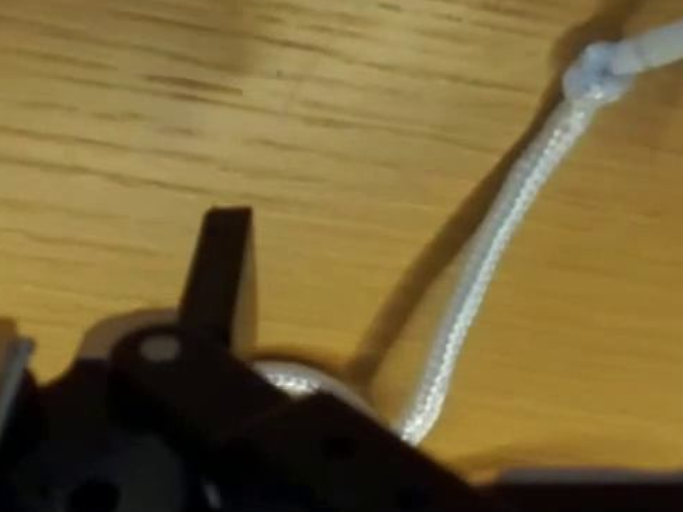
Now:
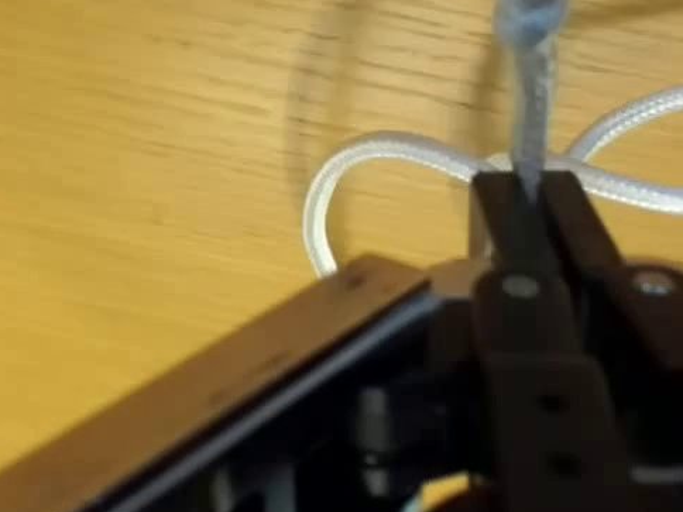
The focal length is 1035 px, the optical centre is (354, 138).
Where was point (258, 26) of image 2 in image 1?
out of view
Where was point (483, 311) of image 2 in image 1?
on the gripper
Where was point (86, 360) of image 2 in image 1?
out of view
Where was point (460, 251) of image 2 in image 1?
hidden
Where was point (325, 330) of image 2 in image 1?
on the gripper
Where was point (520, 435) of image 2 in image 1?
on the gripper
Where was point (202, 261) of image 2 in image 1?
out of view
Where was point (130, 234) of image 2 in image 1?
out of view
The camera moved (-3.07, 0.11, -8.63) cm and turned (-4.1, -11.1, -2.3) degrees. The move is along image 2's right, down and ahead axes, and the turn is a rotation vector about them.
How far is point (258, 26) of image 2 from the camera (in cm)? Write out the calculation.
Match in image 1: out of view, so can't triangulate
Depth by eye ≈ 28.4 cm
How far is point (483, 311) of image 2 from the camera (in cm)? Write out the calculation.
Match in image 1: it moves with the camera, so can't triangulate
Depth by eye ≈ 12.2 cm
